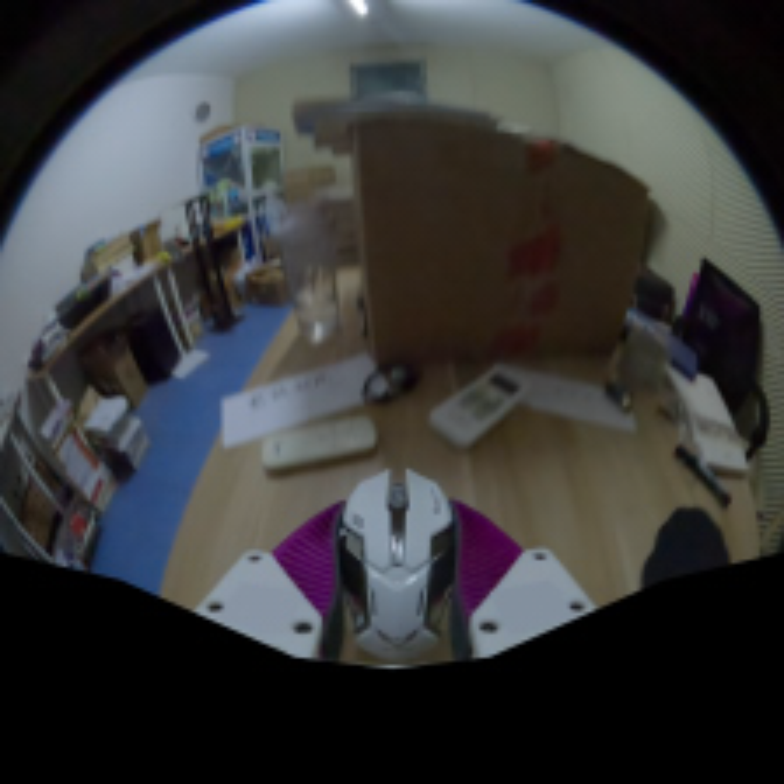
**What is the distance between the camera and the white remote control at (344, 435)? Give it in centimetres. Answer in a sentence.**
The estimated depth of the white remote control at (344, 435) from the camera is 31 cm.

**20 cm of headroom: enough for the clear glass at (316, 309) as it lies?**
yes

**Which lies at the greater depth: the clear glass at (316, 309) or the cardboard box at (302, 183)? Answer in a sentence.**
Of the clear glass at (316, 309) and the cardboard box at (302, 183), the camera is farther from the cardboard box.

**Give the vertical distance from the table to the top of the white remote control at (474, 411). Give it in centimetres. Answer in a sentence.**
The top of the white remote control at (474, 411) is 2 cm above the table.

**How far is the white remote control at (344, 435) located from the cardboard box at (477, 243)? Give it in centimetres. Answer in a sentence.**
The real-world distance between the white remote control at (344, 435) and the cardboard box at (477, 243) is approximately 25 cm.

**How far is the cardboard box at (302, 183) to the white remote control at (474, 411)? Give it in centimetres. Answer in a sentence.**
The 3D distance between the cardboard box at (302, 183) and the white remote control at (474, 411) comes to 311 cm.

